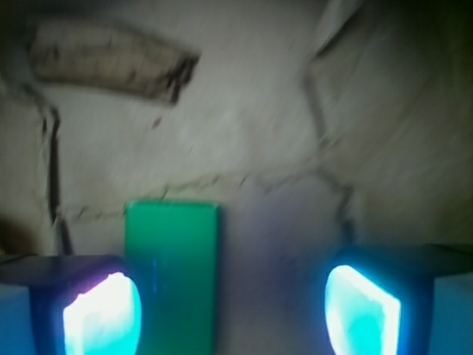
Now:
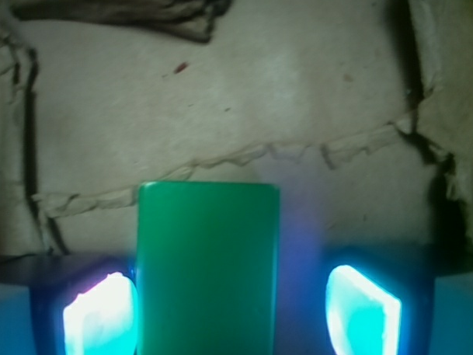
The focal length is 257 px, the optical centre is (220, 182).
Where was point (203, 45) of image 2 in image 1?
[173, 105]
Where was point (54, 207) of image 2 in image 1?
[71, 216]
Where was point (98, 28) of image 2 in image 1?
[100, 92]
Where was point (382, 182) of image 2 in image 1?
[302, 203]
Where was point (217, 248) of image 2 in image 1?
[174, 246]
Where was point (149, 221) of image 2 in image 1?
[132, 229]
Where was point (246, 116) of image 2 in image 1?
[203, 155]
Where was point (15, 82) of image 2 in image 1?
[43, 131]
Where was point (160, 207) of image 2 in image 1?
[138, 219]
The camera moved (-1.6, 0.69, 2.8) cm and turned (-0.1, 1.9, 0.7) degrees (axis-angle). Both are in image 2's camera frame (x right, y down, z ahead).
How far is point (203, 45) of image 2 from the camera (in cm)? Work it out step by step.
In image 1: (173, 105)
Lens distortion: small
With the camera's turn undone = (173, 105) rotated by (0.1, -1.9, -0.7) degrees = (163, 105)
Parallax in y = 105 − 45 = 60 px
Pixels from centre = 105 − 182 = -77 px
Depth = (focal length × move down − pixels from centre × move ahead) / parallax = (257 × 0.69 − (-77) × 2.8) / 60 = (177.33 − (-215.6)) / 60 = 392.93 / 60 = 6.5 cm
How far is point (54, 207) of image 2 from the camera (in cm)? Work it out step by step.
In image 1: (71, 216)
Lens distortion: too large to triangulate
Depth ≈ 6.3 cm
